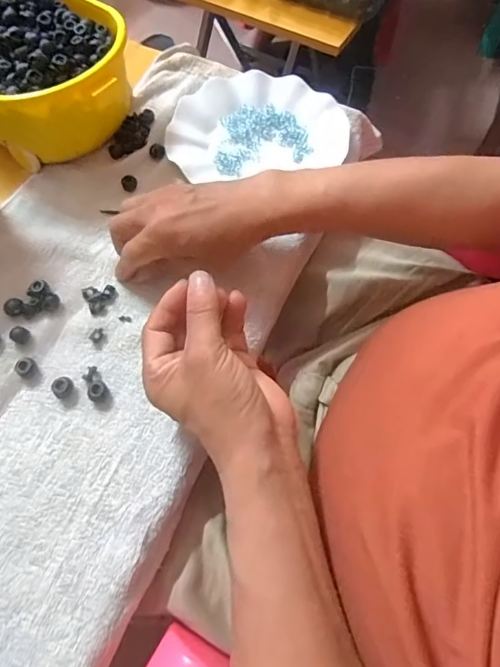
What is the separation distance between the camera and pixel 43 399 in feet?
1.240

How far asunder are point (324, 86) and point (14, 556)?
49.40 inches

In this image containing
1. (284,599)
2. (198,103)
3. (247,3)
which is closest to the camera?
(284,599)

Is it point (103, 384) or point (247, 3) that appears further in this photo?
point (247, 3)

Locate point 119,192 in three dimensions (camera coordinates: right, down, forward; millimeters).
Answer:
(-130, -143, 448)

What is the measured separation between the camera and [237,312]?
35.5 cm

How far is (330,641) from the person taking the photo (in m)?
0.285

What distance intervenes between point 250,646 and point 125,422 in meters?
0.161

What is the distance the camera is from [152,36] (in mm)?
1242

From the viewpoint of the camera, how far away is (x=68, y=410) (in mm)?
375

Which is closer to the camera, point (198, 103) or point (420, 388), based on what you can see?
point (420, 388)

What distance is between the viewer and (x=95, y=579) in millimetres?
335

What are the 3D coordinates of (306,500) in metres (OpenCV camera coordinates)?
(0.034, 0.096, 0.311)

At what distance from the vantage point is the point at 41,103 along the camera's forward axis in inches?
14.64

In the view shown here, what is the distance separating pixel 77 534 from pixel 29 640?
0.189 feet

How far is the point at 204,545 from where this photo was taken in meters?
0.376

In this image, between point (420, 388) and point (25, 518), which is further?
point (25, 518)

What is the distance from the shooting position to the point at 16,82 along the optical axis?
389 mm

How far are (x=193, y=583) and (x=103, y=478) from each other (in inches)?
3.76

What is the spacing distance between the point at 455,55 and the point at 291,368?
1.280m

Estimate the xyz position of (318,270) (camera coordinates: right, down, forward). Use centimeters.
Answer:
(7.1, -7.1, 48.6)

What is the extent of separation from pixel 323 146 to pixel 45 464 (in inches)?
14.77

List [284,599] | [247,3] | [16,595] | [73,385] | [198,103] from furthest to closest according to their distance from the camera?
[247,3]
[198,103]
[73,385]
[16,595]
[284,599]
